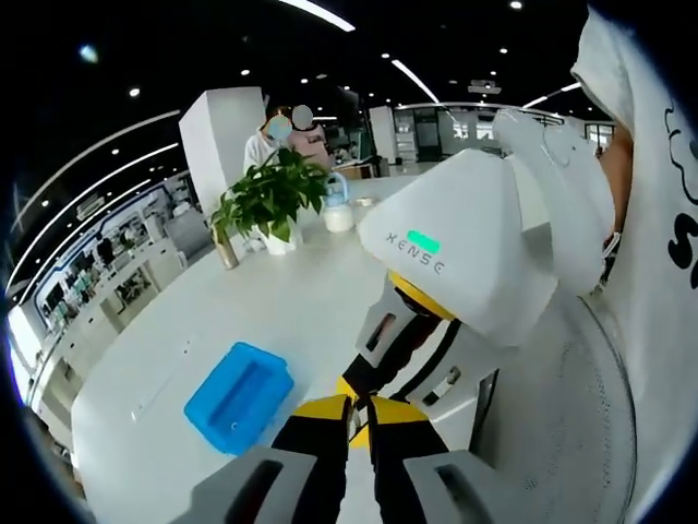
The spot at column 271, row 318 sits 47.5 cm from the camera.
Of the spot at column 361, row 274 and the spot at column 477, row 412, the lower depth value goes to the spot at column 477, row 412.
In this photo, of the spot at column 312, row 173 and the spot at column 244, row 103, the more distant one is the spot at column 244, row 103.
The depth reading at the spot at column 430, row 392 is 11.0 cm.
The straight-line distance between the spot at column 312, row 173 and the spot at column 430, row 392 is 67.5 cm.
